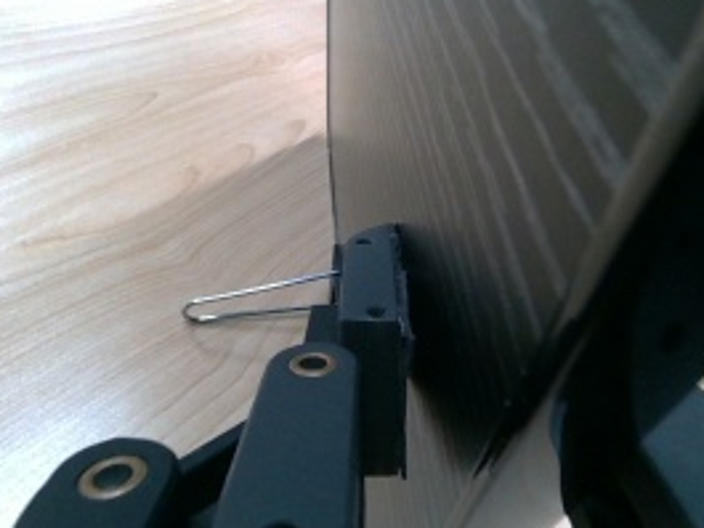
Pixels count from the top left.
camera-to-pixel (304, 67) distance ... 42.7 cm
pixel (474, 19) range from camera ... 7.2 cm
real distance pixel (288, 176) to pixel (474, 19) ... 27.7 cm
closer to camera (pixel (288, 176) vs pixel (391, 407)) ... Pixel (391, 407)
